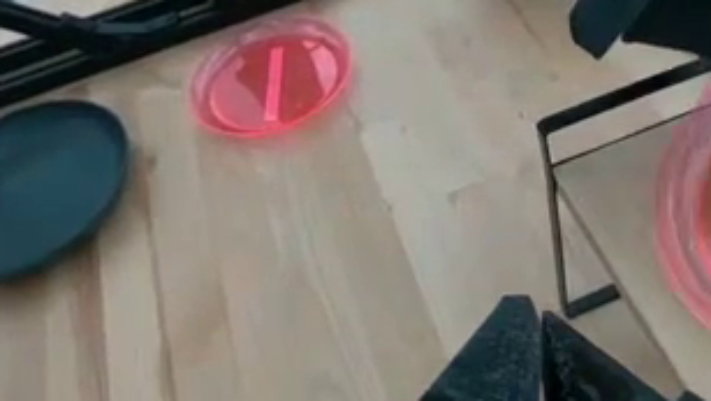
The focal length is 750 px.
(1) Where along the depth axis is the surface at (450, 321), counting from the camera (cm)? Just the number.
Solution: 52.2
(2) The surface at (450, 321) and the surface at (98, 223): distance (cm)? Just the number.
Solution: 30.2
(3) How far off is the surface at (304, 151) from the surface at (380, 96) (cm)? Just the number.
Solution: 8.5
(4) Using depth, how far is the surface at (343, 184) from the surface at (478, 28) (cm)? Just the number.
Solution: 20.6
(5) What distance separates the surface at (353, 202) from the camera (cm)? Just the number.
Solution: 60.8
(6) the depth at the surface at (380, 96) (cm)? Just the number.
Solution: 67.4
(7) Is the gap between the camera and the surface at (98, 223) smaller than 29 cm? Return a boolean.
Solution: false
